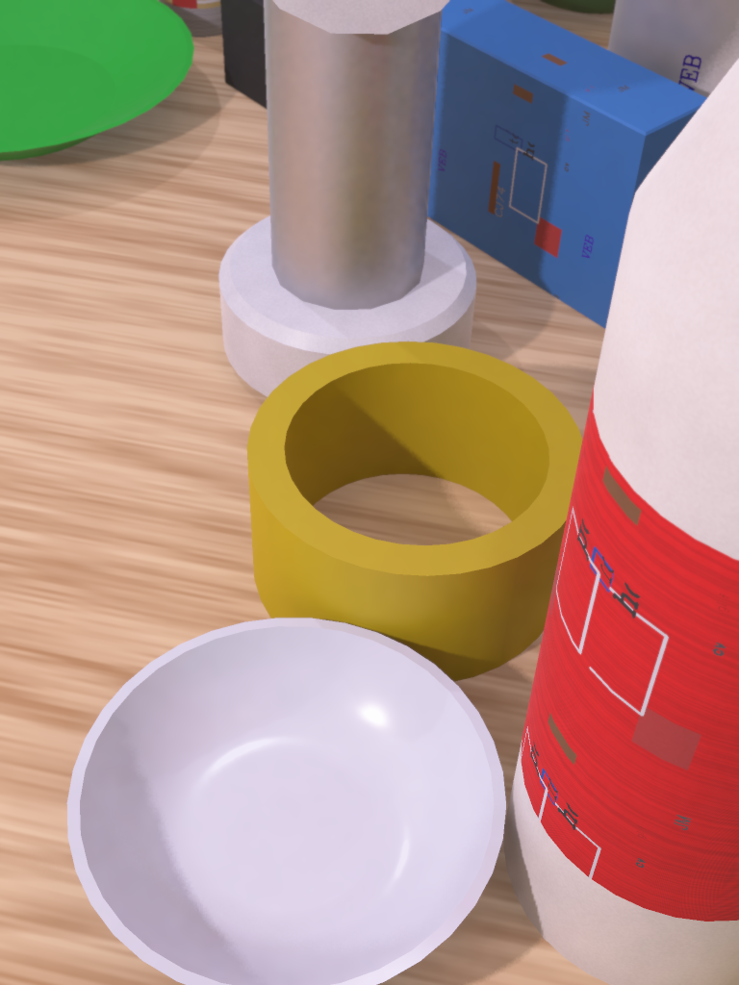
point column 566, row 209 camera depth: 0.47 meters
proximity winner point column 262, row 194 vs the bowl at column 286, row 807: the bowl at column 286, row 807
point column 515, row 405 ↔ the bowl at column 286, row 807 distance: 0.14 meters
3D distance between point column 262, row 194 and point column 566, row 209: 0.14 meters
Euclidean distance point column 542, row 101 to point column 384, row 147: 0.09 meters
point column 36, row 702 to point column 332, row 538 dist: 0.10 meters
